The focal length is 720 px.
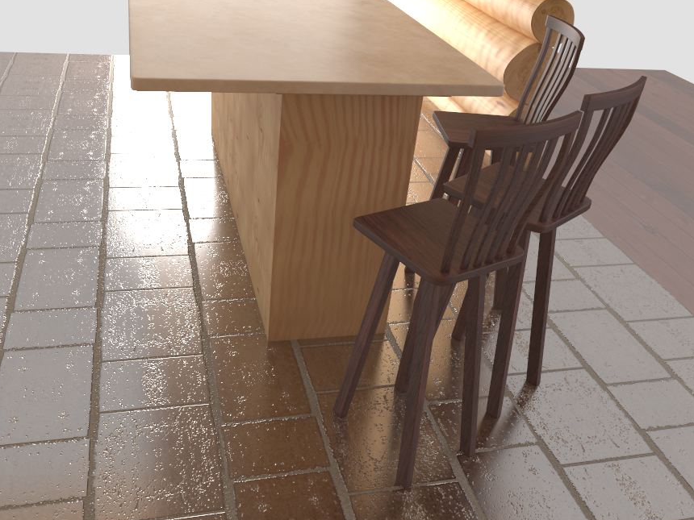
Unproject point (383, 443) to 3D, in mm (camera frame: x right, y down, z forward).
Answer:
(136, 680, 2649)

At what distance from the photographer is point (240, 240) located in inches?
151

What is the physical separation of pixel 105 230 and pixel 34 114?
1848 mm

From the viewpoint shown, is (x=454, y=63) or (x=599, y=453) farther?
(x=599, y=453)

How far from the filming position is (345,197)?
2829mm

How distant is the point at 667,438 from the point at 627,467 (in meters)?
0.28

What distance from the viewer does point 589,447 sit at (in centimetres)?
275

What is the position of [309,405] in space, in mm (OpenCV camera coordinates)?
(-146, 569, 2781)

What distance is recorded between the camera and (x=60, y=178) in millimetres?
4257

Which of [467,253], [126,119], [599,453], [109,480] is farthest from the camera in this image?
[126,119]

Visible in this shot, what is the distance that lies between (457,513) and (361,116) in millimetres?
1448

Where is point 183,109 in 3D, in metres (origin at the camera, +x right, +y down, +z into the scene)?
(-1.25, -1.16, 5.49)

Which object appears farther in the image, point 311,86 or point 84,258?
point 84,258

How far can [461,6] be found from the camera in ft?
18.3

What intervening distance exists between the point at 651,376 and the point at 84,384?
240cm

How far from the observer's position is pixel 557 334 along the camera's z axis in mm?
3378

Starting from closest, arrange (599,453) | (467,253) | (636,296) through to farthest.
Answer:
1. (467,253)
2. (599,453)
3. (636,296)

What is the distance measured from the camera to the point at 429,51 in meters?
2.66

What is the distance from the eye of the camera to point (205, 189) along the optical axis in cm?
433

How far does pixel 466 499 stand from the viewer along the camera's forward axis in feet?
8.07

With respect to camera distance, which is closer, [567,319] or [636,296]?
[567,319]

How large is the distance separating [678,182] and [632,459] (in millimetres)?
3112

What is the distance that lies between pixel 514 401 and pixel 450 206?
37.5 inches
